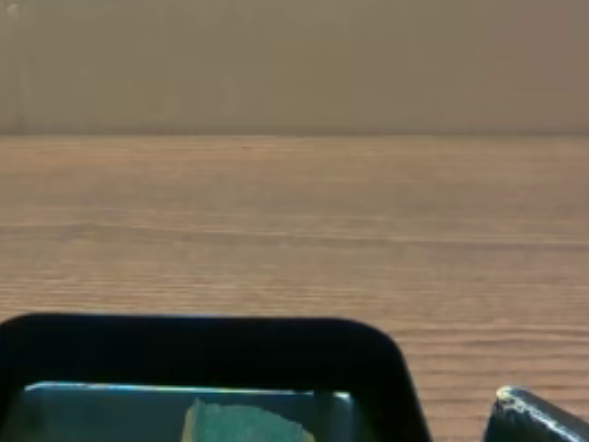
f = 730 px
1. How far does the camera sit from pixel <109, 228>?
about 49.2 cm
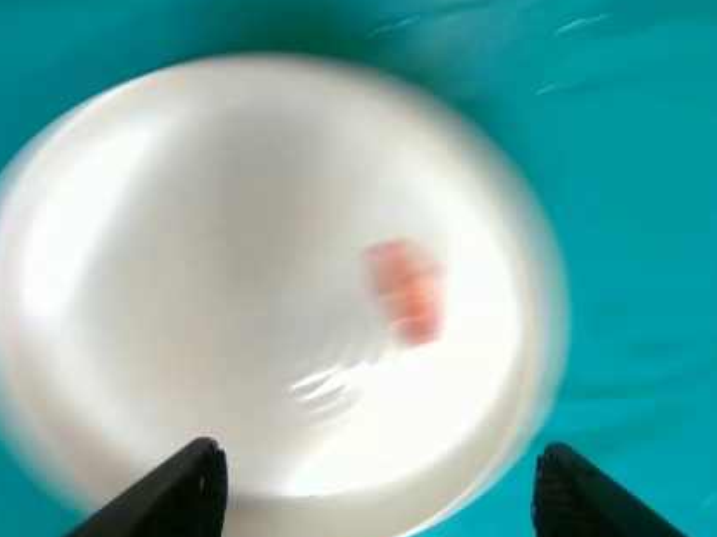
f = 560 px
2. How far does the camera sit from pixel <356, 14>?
about 16.8 cm
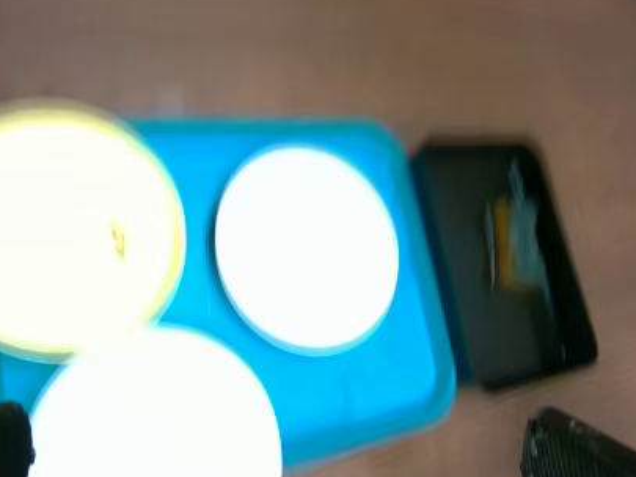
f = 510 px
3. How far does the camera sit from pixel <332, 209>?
about 51.1 cm
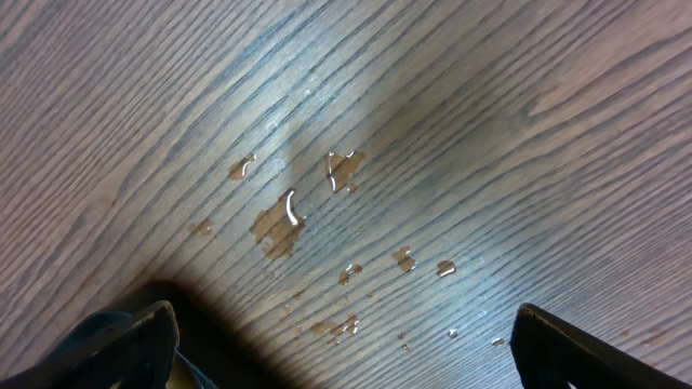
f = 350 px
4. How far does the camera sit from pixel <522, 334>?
about 9.1 cm
